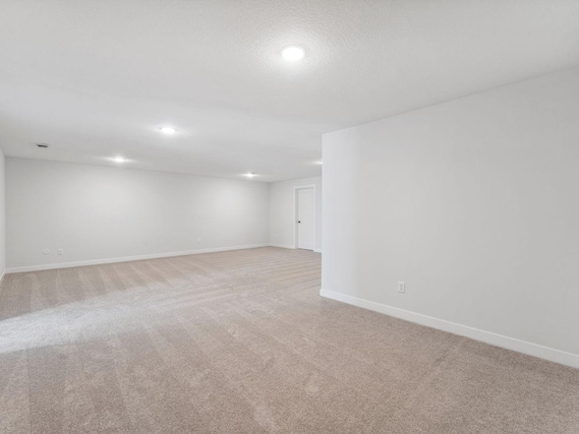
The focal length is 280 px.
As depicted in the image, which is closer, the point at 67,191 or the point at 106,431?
the point at 106,431

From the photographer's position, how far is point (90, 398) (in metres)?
1.81

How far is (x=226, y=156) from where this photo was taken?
5.61 metres

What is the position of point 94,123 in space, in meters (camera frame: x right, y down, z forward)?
(-2.50, -1.20, 3.58)

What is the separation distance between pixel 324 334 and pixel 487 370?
1331 mm

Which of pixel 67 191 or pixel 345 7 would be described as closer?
pixel 345 7

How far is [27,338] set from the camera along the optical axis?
8.80 ft

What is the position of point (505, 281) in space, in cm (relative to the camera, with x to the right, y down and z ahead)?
(194, 58, 253)

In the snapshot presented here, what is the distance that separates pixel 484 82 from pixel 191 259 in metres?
6.79

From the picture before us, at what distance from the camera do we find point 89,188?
21.3 feet

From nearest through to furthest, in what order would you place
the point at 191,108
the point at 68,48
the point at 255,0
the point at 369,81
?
the point at 255,0, the point at 68,48, the point at 369,81, the point at 191,108

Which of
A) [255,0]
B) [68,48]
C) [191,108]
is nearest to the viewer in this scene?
[255,0]

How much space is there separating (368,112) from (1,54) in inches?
126

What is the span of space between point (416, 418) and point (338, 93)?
102 inches

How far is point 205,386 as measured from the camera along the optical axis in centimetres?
194

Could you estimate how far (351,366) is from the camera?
86.8 inches

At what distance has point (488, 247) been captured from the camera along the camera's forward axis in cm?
263

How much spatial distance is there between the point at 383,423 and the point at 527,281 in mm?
1814

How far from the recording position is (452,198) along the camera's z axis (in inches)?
112

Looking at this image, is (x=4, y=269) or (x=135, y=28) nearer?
(x=135, y=28)

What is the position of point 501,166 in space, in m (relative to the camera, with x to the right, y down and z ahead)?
(1.91, -0.46, 2.54)

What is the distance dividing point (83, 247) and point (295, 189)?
5922 millimetres

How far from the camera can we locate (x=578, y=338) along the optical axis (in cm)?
219
